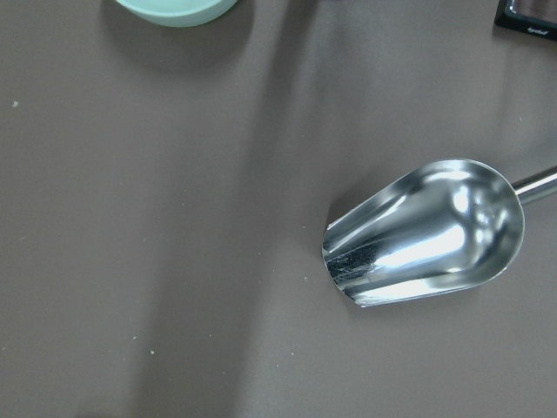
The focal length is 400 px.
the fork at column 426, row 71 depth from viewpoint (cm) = No fork in this image.
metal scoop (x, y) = column 426, row 233
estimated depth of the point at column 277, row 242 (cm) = 34
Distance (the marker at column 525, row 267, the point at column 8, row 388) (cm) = No marker in view.
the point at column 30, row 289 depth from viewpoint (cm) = 35
